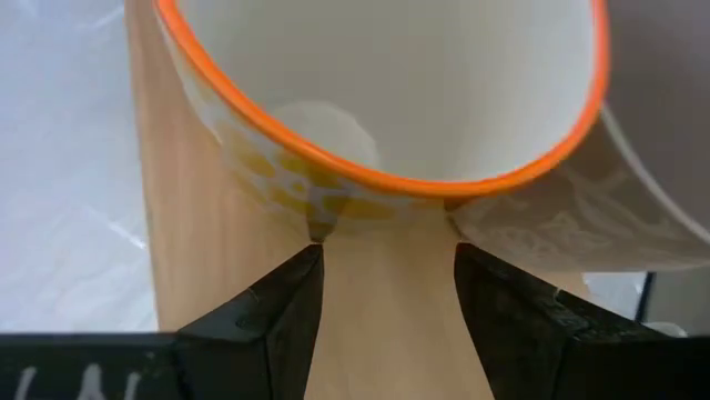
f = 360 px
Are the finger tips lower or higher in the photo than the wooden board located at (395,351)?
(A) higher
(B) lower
A
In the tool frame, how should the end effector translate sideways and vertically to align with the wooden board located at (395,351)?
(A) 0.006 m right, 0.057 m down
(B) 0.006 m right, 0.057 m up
A
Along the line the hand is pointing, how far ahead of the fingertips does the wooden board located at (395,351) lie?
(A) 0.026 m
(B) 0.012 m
A
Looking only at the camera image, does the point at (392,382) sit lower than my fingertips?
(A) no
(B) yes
B
